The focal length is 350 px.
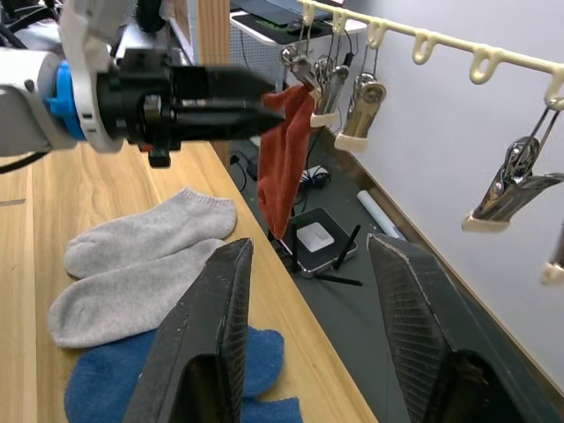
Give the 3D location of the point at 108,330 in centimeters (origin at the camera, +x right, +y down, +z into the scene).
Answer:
(-14.9, 10.3, 28.9)

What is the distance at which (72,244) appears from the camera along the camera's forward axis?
348mm

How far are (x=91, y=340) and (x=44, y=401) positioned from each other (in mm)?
49

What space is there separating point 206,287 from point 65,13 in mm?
193

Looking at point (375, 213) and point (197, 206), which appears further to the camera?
point (375, 213)

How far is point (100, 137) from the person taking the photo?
222mm

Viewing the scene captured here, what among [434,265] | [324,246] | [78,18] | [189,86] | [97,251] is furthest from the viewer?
[324,246]

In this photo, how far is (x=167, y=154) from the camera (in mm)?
237

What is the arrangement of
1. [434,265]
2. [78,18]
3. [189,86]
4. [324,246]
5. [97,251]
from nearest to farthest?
[434,265], [78,18], [189,86], [97,251], [324,246]

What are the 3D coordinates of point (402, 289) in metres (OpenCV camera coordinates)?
(0.027, 0.018, 0.078)

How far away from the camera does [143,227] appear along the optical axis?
0.378 meters

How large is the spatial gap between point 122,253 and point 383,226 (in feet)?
3.576

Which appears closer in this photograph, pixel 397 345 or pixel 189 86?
pixel 397 345

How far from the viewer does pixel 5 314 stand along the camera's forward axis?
0.302m

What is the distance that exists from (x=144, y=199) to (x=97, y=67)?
239 mm

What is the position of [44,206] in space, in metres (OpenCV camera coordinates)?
(-0.285, -0.003, 0.403)

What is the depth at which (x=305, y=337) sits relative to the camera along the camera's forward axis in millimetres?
314

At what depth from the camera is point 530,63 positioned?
0.188 meters

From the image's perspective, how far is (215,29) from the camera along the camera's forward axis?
556 mm

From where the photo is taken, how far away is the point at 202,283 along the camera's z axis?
2.93 inches

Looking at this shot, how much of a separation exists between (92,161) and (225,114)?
0.331 meters

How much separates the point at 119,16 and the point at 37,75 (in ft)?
0.196

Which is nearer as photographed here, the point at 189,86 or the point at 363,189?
the point at 189,86
